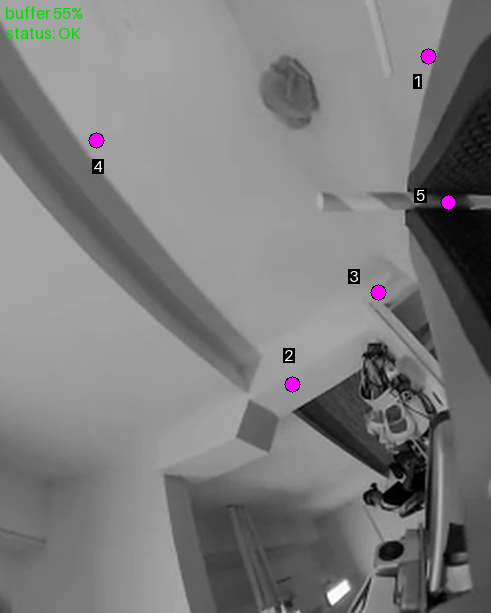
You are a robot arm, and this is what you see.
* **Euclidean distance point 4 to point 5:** 0.987 m
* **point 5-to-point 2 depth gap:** 1.553 m
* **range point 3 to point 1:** 1.392 m
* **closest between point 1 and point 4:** Point 1
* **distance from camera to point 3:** 1.479 m
